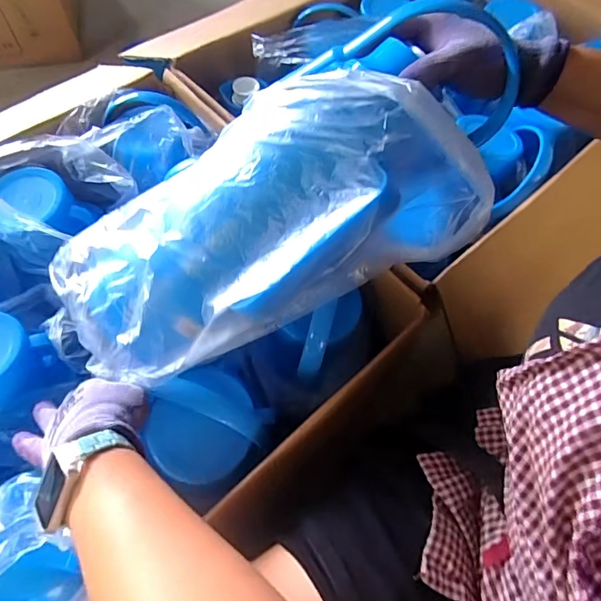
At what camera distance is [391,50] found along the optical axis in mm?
385

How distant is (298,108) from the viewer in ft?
1.193

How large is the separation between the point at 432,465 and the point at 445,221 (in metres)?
0.207

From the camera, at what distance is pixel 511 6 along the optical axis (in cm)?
76.7

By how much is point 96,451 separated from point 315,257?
206mm

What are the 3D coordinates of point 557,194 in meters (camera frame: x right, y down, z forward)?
(0.334, -0.143, 0.599)

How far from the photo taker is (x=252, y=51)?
68.5cm

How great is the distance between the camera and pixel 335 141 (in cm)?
36.1

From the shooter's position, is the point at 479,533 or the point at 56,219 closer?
the point at 479,533

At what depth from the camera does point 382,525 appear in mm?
394

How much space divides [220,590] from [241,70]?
2.288ft

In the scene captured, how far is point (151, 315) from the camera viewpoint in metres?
0.410

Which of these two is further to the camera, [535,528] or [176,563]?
[535,528]

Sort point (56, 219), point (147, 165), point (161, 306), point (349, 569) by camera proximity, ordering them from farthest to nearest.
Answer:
point (147, 165)
point (56, 219)
point (161, 306)
point (349, 569)

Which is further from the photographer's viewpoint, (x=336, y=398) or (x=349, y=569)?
(x=336, y=398)

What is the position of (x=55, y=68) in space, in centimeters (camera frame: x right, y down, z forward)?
(-75.5, -71.6, 129.4)

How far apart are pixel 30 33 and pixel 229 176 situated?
1.226m

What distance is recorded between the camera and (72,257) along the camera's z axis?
454mm

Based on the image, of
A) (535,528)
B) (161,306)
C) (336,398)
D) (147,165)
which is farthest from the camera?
(147,165)

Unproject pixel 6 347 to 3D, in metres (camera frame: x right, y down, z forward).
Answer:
(-0.309, 0.045, 0.480)

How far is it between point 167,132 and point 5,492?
41.8cm

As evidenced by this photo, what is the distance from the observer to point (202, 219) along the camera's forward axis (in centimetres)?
40.1

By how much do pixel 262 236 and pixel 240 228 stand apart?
2.1 cm
